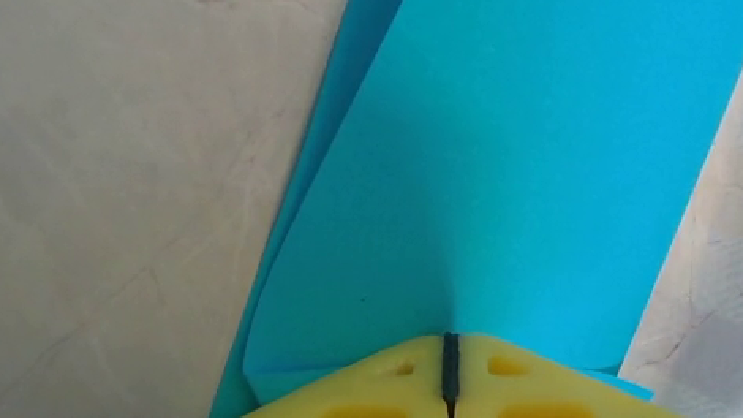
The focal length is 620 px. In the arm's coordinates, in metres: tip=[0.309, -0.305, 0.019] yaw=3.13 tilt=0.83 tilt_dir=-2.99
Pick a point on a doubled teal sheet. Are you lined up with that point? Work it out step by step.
Doubled teal sheet: at (549, 70)
Where the gripper would land if lowered vertically: (444, 367)
Gap right in the picture ≈ 0.021 m
Gap up in the picture ≈ 0.042 m
Picture right, in the arm's axes = (cos(yaw), sin(yaw)) = (cos(3.13), sin(3.13)) = (-1.000, 0.012)
Picture up, in the arm's axes = (-sin(yaw), cos(yaw)) = (-0.012, -1.000)
Move = gap right * picture right + gap up * picture up = 0.021 * (-1.000, 0.012) + 0.042 * (-0.012, -1.000) = (-0.022, -0.042) m
Goal = tip + move = (0.309, -0.305) + (-0.022, -0.042) = (0.287, -0.347) m
Length of the move = sqrt((-0.022)^2 + (-0.042)^2) = 0.047 m
Lined up (within 0.02 m)? 0.047 >= 0.02, so no
